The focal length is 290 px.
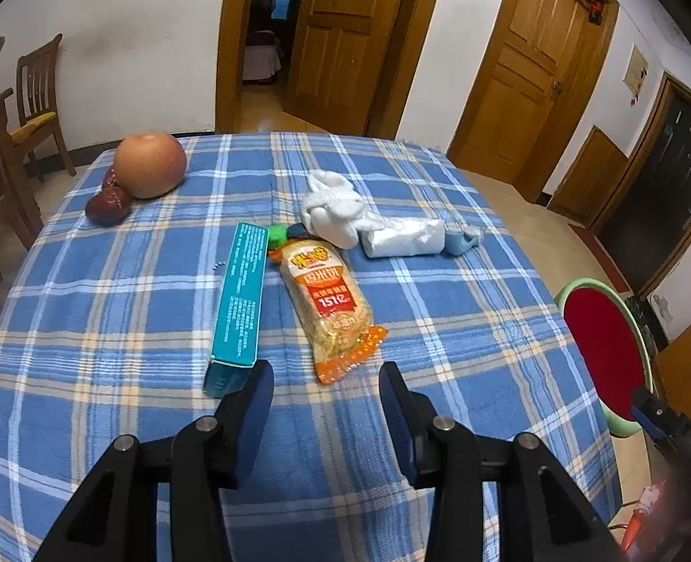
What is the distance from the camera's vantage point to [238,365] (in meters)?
0.115

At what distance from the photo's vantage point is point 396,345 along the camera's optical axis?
0.189m

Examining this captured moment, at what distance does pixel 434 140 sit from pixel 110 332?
1.776 metres

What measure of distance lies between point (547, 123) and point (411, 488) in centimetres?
249.5

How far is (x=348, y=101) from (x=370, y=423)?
190.8cm

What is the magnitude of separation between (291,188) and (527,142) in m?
2.318

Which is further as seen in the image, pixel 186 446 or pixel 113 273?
pixel 113 273

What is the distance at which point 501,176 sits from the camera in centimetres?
200.7

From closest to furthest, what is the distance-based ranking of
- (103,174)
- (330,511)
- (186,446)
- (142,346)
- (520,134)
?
1. (186,446)
2. (330,511)
3. (142,346)
4. (103,174)
5. (520,134)

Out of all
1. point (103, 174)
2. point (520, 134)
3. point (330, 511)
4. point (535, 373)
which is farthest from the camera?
point (520, 134)

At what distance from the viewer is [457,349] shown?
0.646 feet

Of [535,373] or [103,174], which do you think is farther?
[103,174]

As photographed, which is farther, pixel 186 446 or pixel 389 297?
pixel 389 297

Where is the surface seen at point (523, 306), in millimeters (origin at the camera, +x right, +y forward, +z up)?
(172, 243, -23)

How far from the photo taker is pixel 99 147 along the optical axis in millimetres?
1119

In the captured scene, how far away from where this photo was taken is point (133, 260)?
0.606 ft

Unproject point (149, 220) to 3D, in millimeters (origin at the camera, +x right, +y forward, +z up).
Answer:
(-174, 216, 57)

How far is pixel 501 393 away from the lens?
7.04 inches

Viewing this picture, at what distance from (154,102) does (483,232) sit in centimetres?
163.8

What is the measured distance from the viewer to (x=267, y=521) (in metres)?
0.102

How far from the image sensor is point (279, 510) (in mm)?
108

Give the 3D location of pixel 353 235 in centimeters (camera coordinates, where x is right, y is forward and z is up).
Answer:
(0.5, 18.0, 2.8)

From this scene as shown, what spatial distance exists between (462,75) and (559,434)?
1691mm
